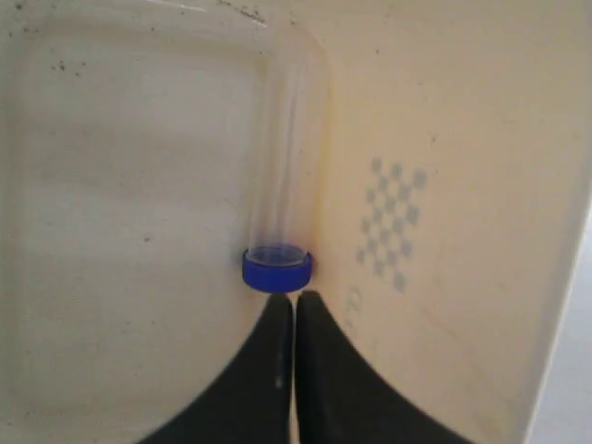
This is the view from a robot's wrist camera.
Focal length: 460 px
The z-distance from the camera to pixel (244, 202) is 22.9 cm.
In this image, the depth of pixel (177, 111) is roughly 20.5 cm.
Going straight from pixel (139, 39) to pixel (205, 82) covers 3.1 cm.
